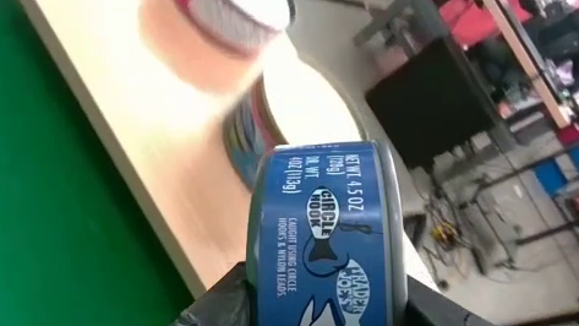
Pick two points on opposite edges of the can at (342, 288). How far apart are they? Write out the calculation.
Actual span ≈ 3.3 cm
Opposite edges: (254, 288), (405, 288)
Apparent span = 405 − 254 = 151 px
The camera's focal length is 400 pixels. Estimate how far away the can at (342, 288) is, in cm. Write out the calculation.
Distance = focal length × actual span ÷ apparent span = 400 × 3.3 ÷ 151 = 8.7 cm
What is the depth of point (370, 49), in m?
2.876
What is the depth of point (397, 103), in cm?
240.7
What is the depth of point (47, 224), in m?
0.194
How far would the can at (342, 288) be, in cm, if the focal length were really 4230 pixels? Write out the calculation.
Distance = focal length × actual span ÷ apparent span = 4230 × 3.3 ÷ 151 = 92.4 cm
